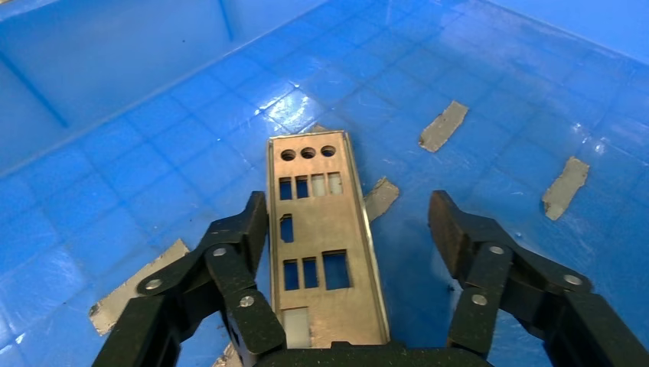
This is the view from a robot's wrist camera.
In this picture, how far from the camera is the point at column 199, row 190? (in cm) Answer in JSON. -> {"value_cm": 17.1}
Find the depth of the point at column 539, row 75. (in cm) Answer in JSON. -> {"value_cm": 21.7}
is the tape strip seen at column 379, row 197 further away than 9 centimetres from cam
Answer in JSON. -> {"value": true}
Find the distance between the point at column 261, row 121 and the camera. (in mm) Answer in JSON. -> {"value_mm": 198}
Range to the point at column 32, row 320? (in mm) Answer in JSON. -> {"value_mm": 137}
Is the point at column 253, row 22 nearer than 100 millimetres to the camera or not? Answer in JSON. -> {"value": false}
